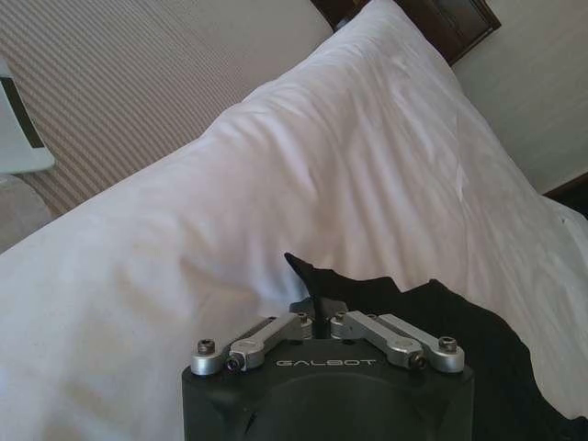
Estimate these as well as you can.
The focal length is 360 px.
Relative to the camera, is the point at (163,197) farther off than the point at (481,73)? no
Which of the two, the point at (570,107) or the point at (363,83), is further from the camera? the point at (570,107)
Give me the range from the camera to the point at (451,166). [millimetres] 639 millimeters
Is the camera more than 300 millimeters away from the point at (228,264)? no
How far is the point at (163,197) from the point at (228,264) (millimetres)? 62 millimeters
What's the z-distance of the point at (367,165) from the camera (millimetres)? 424 millimeters
